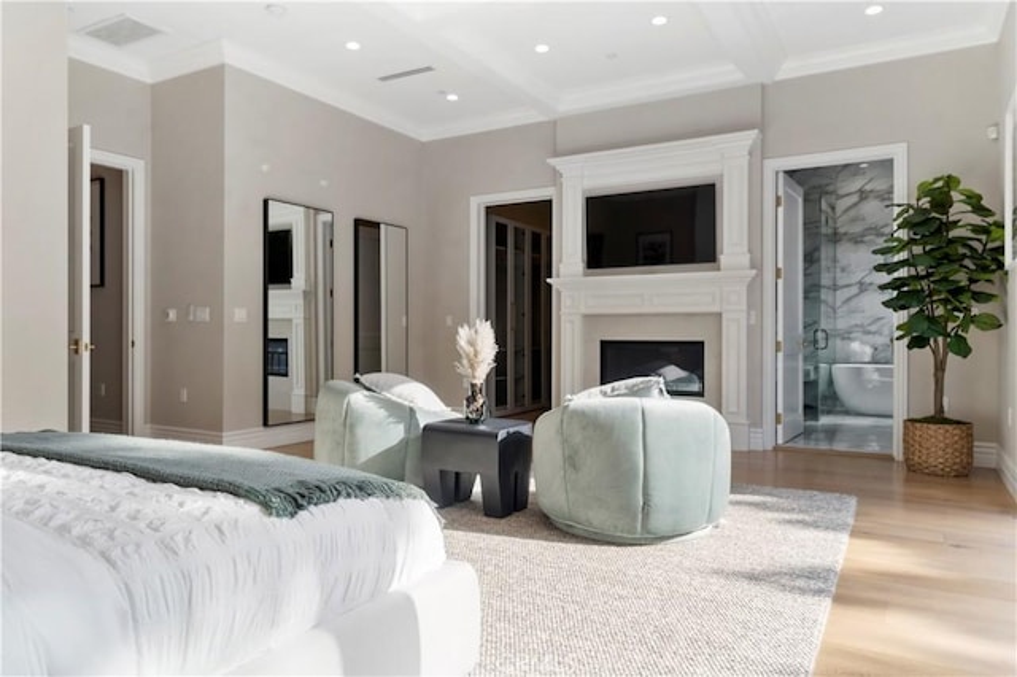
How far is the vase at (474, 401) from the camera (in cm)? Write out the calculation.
Opposite edges: (475, 383), (475, 424)
True size ≈ 20.3 cm
Size in the image = 424 − 383 = 41 px
Focal length ≈ 700 px
Distance = focal length × true size ÷ size in the image = 700 × 20.3 ÷ 41 = 346.6 cm
